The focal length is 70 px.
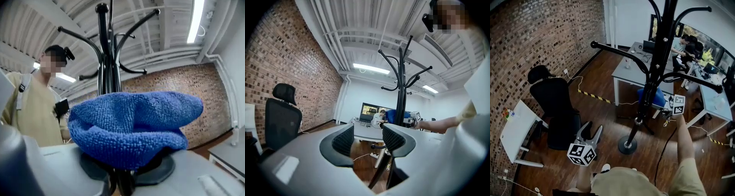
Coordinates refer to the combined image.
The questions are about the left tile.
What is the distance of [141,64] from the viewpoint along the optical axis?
169.9cm

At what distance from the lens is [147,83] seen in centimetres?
186.4

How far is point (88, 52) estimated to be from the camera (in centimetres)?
141.7

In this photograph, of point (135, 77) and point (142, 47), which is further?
point (135, 77)

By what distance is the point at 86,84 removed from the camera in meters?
2.45

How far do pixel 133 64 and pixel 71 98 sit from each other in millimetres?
3167

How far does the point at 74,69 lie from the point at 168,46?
2963 mm

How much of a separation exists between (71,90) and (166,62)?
3.96m

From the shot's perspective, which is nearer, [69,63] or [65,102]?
[65,102]

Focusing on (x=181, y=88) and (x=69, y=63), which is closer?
(x=181, y=88)

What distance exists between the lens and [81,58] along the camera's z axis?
173.3cm

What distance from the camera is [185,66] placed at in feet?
4.82

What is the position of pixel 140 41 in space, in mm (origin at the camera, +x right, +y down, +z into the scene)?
(372, -1222, 1217)

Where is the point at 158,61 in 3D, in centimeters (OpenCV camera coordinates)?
(94.7, -101.1, 162.4)

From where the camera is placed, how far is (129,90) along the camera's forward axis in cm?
202.4

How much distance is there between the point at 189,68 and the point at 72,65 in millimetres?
3653

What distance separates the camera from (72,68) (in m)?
2.03
